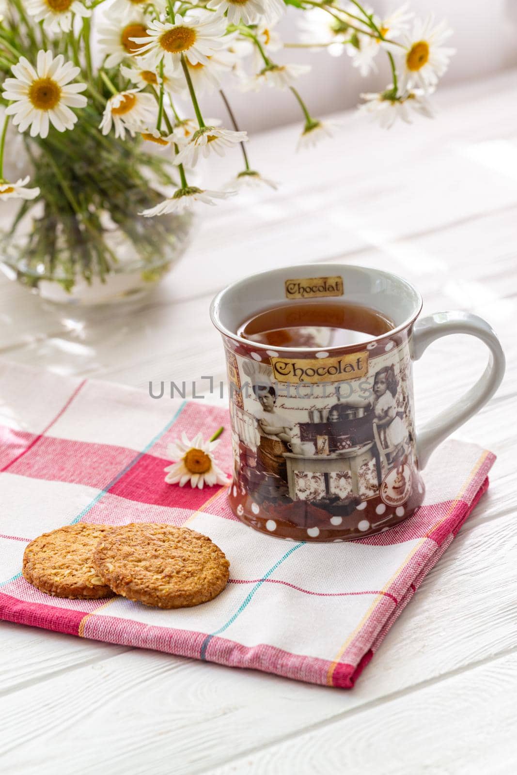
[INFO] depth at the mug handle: 61.4 centimeters
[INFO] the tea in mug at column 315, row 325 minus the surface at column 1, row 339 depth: -22.6 centimeters
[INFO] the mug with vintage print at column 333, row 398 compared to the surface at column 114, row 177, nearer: the mug with vintage print at column 333, row 398
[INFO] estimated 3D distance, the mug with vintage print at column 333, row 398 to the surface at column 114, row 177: 28.7 centimeters
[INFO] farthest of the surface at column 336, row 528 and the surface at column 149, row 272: the surface at column 149, row 272
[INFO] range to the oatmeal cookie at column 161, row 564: 58.0 centimeters
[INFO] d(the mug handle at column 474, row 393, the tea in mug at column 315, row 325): 8.2 centimeters
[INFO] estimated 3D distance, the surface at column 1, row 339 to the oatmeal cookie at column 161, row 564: 31.7 centimeters
